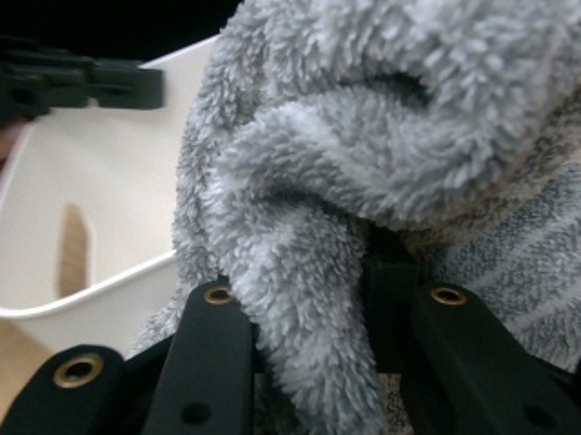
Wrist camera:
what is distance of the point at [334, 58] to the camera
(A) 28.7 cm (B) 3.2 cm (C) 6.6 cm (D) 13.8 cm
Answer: C
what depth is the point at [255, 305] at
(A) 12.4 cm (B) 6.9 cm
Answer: B
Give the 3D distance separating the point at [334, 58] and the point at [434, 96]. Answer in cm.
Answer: 1.7 cm.
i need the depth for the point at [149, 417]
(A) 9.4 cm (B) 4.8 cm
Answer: B
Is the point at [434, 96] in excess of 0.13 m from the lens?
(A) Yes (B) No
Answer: B
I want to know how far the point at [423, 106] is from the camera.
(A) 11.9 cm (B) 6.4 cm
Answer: B
